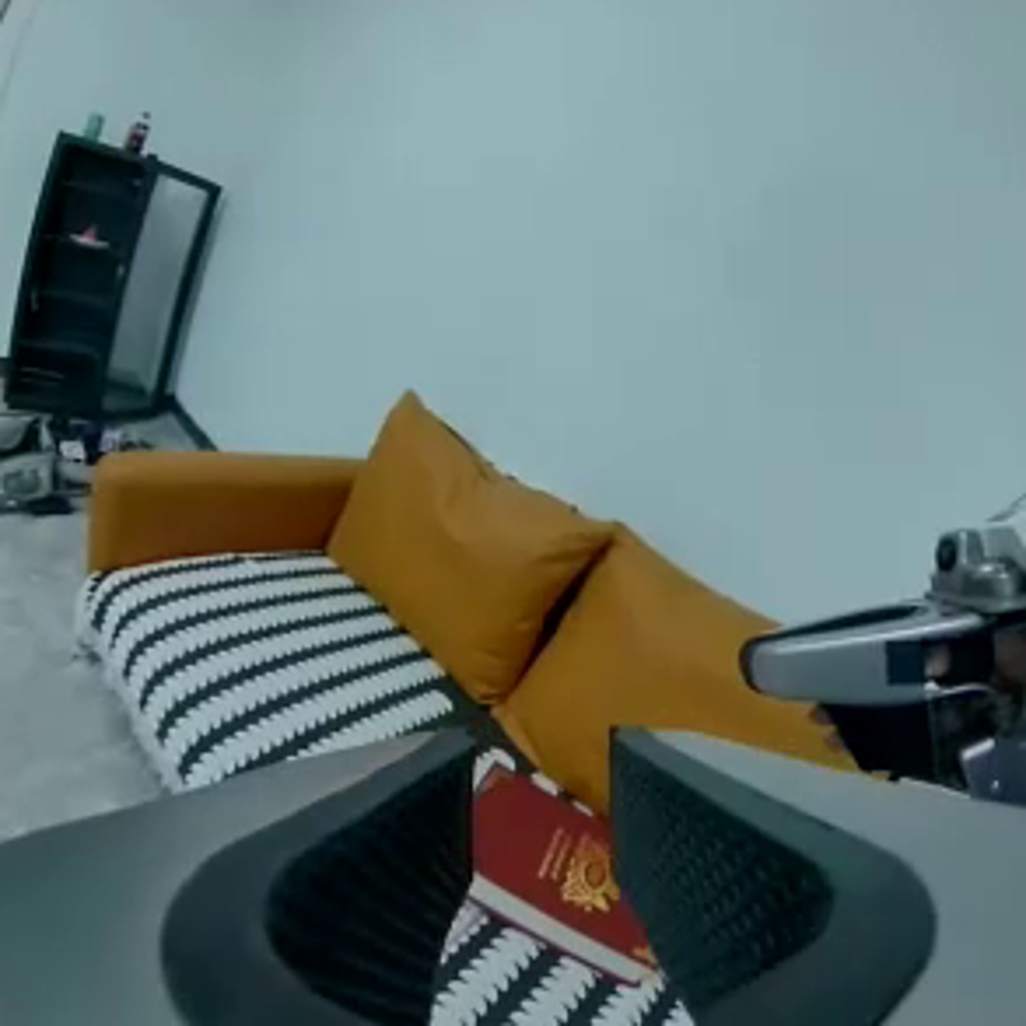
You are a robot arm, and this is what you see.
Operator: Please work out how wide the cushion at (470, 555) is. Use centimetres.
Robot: 29.9 centimetres or so.
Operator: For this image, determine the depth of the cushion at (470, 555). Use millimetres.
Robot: It's 788 millimetres away.
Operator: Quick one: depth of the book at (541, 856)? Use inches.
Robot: Close to 20.5 inches.
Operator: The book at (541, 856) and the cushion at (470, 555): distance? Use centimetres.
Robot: They're about 42.3 centimetres apart.
